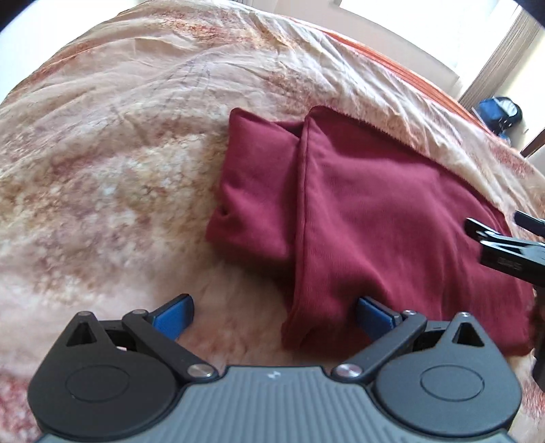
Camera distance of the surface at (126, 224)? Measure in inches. Its depth is about 5.8 inches.
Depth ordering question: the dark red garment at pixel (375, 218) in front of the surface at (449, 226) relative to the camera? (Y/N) Y
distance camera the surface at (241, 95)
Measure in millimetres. That's 236 millimetres.
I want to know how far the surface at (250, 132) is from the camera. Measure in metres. 0.194 metres, roughly.
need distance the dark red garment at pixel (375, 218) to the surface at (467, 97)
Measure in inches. About 111.8 inches, straight-line.
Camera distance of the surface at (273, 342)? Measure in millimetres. Its depth is about 146 millimetres.
